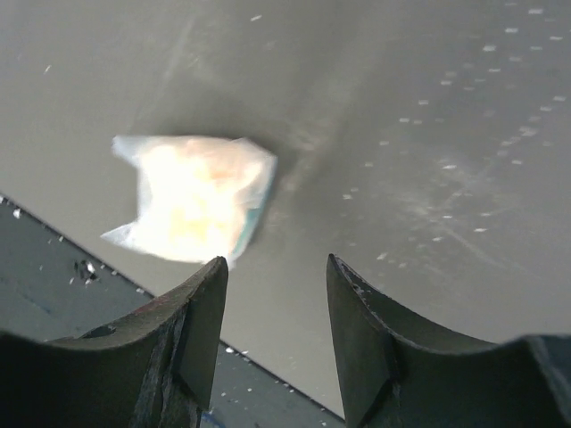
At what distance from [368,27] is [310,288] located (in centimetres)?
15.4

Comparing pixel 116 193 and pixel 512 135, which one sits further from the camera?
pixel 116 193

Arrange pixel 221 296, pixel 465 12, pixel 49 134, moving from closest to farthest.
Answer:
pixel 221 296 → pixel 465 12 → pixel 49 134

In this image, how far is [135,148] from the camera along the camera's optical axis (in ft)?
0.645

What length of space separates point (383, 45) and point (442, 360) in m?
0.178

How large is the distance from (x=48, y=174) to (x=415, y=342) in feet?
0.879

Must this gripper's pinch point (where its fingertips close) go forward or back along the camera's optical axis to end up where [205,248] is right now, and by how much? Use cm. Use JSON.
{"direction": "forward", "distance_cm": 5.4}

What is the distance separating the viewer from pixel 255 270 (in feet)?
0.752

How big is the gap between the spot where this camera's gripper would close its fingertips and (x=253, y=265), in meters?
0.082

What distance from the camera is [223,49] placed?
0.654 feet

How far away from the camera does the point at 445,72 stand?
7.05 inches

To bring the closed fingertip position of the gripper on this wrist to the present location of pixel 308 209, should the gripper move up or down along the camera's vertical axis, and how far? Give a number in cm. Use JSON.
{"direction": "up", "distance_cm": 2.4}

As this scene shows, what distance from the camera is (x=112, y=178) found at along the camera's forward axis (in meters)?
0.235

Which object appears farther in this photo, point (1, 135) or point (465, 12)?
point (1, 135)

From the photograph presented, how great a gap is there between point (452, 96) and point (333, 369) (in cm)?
18.3

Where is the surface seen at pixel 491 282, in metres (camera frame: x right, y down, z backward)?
(0.119, 0.038, -0.200)

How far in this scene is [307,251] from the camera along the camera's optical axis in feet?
0.717

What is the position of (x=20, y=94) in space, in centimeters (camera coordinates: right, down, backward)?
(-17.9, -8.3, -23.4)

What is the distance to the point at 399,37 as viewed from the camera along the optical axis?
0.180 metres

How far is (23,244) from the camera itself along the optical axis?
0.261 metres

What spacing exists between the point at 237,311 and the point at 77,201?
0.137 metres

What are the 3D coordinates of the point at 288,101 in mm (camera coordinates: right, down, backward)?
(2, -66, -199)

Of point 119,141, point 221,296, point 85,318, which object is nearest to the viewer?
point 221,296

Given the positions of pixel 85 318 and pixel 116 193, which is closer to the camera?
pixel 116 193

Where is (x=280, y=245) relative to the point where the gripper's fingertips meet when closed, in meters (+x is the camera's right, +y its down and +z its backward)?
(0.001, -0.002, -0.072)

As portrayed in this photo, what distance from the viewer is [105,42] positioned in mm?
213
